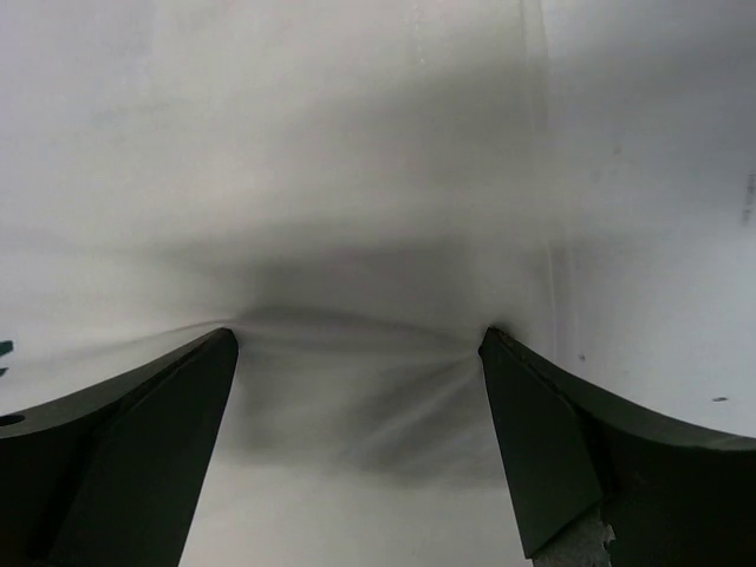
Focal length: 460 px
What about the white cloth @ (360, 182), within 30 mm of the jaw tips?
no
